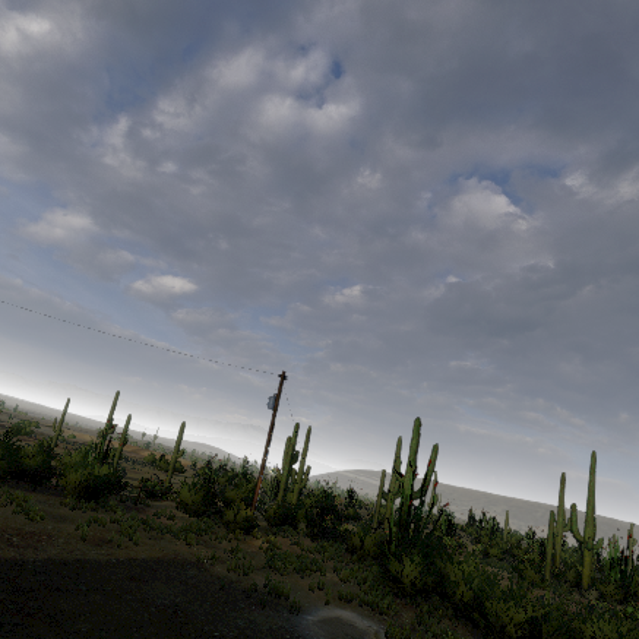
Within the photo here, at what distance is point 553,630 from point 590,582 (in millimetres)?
25966

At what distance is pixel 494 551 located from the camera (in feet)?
140

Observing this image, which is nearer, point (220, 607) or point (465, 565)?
point (220, 607)

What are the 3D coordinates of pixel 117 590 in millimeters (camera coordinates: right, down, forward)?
(-4459, 5975, 9601)

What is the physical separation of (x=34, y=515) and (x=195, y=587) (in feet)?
19.8

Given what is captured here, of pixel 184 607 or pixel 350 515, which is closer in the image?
pixel 184 607

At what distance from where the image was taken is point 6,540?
36.6ft

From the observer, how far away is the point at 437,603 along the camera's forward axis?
17033 millimetres

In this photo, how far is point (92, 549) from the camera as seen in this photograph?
41.5 feet

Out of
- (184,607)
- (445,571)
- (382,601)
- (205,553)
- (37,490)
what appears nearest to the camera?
(184,607)

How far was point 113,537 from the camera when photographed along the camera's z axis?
13925 millimetres

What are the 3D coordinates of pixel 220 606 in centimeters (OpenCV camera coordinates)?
(-241, 686, 1064)

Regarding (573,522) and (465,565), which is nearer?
(465,565)

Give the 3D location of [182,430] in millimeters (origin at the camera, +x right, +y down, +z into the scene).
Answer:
(-11913, 9650, 38562)

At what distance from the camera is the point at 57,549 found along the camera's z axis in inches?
461

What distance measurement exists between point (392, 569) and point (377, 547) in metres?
5.88

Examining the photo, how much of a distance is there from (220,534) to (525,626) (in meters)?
11.5

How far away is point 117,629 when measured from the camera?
25.1 feet

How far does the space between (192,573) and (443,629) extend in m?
7.33

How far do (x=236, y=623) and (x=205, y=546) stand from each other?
8.25 metres

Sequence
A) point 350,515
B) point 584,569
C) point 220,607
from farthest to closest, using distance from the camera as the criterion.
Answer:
1. point 350,515
2. point 584,569
3. point 220,607

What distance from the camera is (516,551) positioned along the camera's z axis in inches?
1988

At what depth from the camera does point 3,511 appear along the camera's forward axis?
45.1ft
